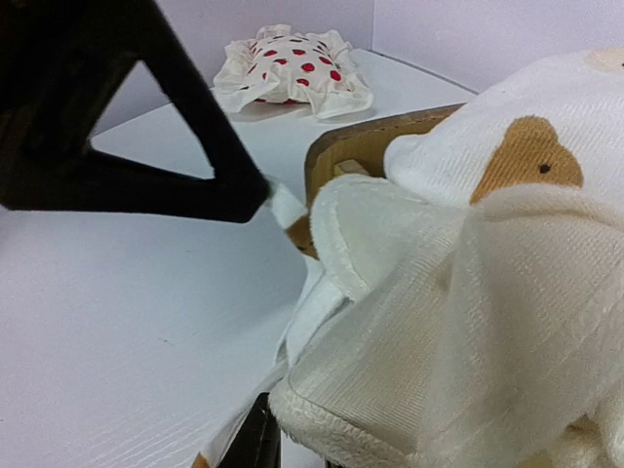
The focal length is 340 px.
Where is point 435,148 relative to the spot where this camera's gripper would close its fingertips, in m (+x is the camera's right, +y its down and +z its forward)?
(0.044, -0.081, 0.010)

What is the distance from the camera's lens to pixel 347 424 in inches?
2.45

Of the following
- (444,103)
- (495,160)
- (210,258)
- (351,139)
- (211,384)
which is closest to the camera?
(495,160)

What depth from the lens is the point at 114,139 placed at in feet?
1.23

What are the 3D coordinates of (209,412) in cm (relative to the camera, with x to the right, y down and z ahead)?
(-5.3, 9.8, 16.2)

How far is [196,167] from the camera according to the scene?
0.32 metres

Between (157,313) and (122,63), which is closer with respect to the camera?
(122,63)

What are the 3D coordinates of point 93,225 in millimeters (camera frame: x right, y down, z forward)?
(-197, -8, 268)

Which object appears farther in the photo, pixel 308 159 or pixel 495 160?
pixel 308 159

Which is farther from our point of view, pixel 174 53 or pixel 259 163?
pixel 259 163

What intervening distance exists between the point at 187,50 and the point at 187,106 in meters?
0.44

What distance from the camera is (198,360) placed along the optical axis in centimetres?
18.4

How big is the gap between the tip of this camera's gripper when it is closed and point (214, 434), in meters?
0.09

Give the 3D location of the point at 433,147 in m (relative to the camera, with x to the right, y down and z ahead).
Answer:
(0.043, -0.029, 0.105)

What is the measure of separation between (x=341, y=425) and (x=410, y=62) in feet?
2.14

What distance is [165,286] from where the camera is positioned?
0.22 m

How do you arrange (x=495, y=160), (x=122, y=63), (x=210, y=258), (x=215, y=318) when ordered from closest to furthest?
1. (x=122, y=63)
2. (x=495, y=160)
3. (x=215, y=318)
4. (x=210, y=258)

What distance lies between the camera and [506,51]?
39.5cm

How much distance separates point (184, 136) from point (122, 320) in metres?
0.24

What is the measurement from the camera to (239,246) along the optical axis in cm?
24.4

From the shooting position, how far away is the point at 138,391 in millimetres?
168

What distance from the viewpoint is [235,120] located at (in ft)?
1.24

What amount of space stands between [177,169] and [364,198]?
0.27 metres

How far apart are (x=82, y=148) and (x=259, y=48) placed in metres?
0.42

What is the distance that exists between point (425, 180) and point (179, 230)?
20.9cm

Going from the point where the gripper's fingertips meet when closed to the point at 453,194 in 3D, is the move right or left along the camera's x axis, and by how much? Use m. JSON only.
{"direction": "right", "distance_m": 0.046}

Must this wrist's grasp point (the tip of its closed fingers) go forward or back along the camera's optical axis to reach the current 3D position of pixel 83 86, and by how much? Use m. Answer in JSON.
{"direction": "back", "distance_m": 0.032}
